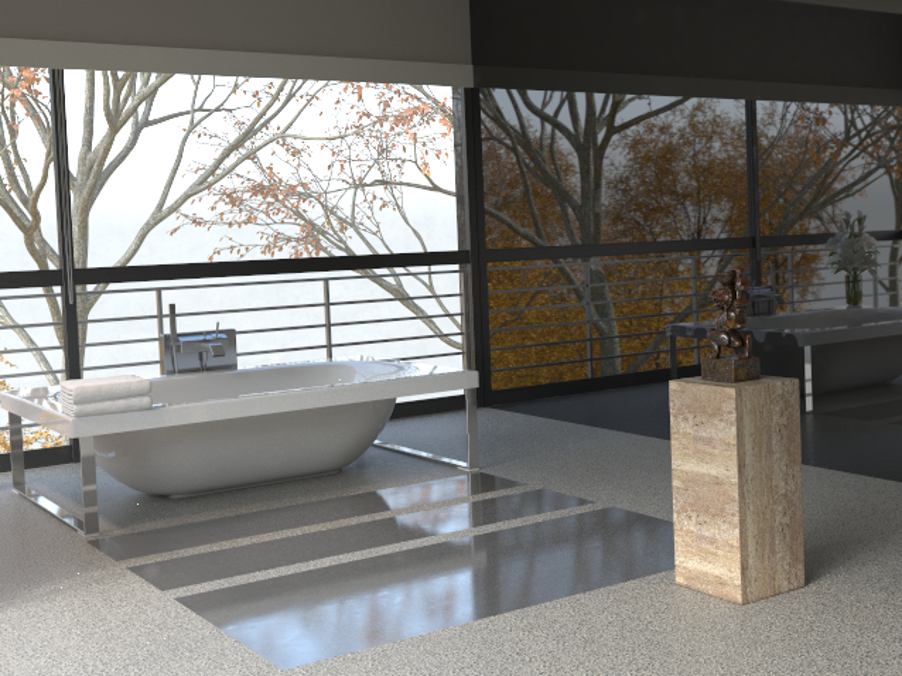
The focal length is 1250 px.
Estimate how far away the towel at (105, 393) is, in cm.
538.3
